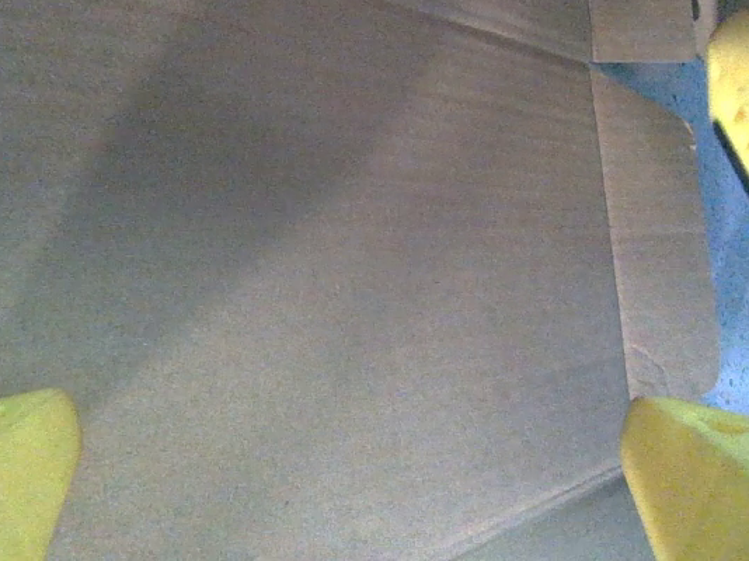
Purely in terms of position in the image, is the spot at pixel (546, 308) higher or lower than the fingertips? higher
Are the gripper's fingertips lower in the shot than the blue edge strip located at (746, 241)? yes
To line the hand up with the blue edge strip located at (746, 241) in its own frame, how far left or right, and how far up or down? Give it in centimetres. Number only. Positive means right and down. (22.8, 7.7)
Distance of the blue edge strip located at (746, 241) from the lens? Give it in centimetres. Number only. 30.9
